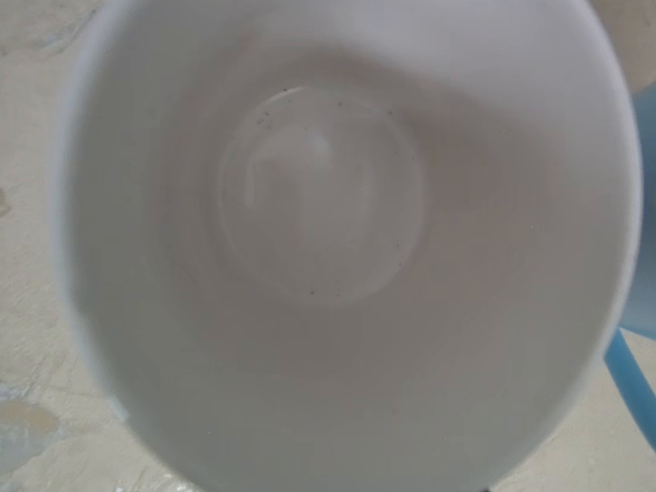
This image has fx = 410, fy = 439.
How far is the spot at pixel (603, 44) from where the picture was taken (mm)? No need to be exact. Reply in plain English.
I'd estimate 54 mm.
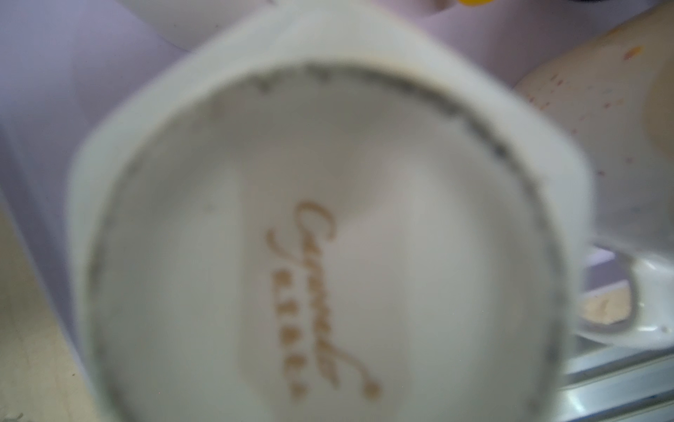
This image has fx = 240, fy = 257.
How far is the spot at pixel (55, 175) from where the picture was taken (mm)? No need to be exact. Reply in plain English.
I'd estimate 134 mm.
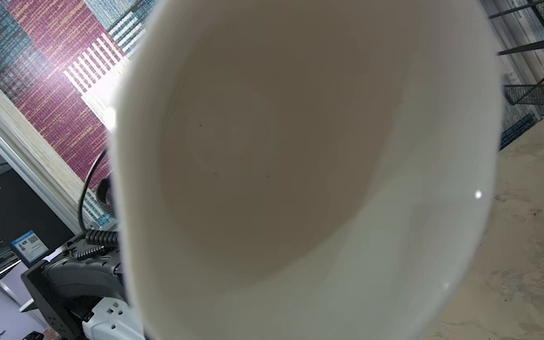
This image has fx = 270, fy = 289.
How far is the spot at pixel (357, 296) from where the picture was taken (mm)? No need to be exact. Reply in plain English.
I'd estimate 66 mm.
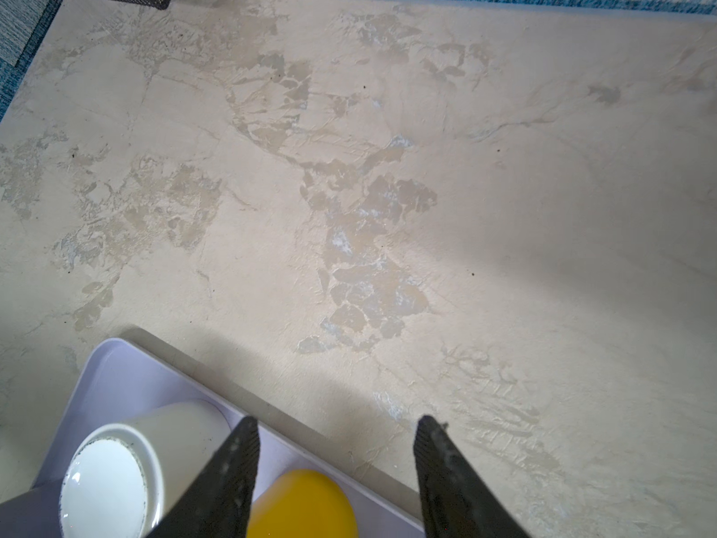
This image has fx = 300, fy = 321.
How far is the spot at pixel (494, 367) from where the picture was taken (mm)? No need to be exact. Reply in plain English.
I'd estimate 231 mm.
